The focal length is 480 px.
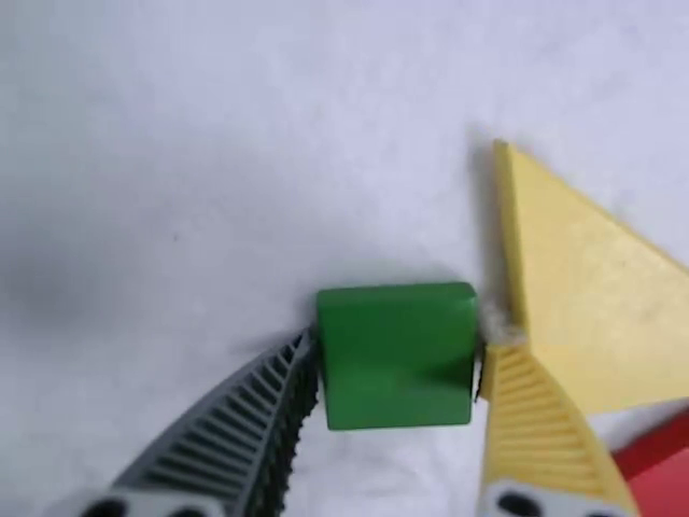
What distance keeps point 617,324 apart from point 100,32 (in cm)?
12.2

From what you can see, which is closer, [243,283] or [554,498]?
[554,498]

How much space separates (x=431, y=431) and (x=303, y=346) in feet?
0.147

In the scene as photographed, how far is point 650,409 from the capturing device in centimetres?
12.5

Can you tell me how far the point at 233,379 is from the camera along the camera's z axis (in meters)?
0.102

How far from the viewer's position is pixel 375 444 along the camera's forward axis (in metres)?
0.130

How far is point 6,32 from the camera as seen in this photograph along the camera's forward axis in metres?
0.092

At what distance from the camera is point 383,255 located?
10.9cm

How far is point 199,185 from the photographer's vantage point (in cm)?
10.3

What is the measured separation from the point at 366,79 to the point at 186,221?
0.049 meters

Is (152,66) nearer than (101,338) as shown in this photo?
Yes

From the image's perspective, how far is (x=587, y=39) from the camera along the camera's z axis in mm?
92

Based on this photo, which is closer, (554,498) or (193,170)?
(554,498)

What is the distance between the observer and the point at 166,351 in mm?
119

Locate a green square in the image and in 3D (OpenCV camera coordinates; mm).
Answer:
(397, 324), at (12, 14, 104)

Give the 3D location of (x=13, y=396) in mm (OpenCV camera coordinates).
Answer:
(-85, 35, 124)

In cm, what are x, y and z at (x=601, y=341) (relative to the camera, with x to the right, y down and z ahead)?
(5.7, 1.8, 10.9)
